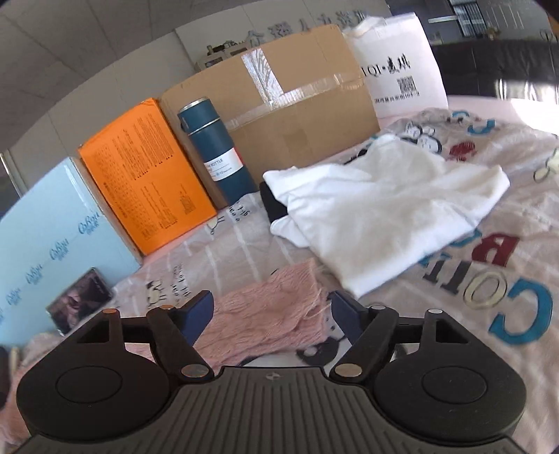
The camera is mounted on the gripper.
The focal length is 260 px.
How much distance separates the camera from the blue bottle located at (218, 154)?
Roughly 432 millimeters
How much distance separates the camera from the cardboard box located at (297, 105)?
Roughly 488 millimeters
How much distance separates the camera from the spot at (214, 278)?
Roughly 322 millimeters
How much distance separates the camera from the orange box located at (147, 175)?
Roughly 483 millimeters
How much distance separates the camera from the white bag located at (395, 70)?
Roughly 501 millimeters
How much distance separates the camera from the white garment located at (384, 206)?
Roughly 255 millimeters
